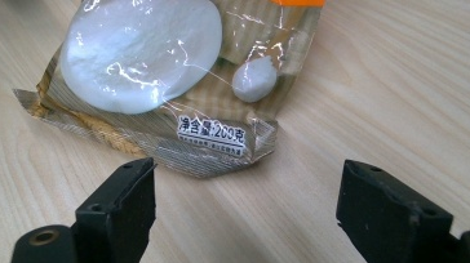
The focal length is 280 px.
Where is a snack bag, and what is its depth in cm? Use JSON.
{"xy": [172, 71], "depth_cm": 13.7}
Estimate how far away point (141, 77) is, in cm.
13.8
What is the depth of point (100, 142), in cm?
15.6
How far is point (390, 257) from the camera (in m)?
0.070
